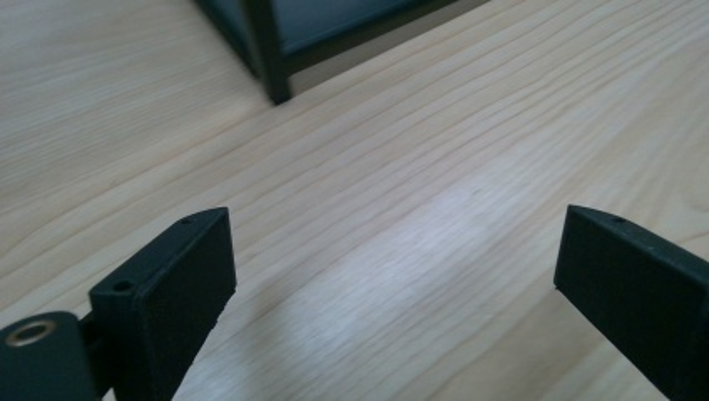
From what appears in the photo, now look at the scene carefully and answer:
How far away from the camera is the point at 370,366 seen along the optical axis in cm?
7.9

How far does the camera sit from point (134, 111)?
4.66 inches

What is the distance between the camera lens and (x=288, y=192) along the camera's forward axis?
4.01 inches

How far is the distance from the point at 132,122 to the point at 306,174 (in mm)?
61

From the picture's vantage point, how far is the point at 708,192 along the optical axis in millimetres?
98

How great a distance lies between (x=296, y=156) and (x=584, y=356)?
8.8 centimetres

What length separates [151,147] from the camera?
0.110 meters

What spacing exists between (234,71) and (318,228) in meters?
0.069

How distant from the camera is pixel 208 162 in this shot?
0.352 ft

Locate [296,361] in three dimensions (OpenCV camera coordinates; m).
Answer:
(-0.013, 0.036, 0.080)

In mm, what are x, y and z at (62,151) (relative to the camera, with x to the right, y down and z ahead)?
(-89, -15, 110)

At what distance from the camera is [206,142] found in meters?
0.111

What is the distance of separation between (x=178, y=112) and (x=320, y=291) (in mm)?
76

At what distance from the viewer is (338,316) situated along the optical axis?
85 millimetres

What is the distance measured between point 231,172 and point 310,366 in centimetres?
5.8

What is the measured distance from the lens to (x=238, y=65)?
12.8 centimetres

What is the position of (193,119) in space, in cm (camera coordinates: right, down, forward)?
(-5.2, -2.6, 11.6)
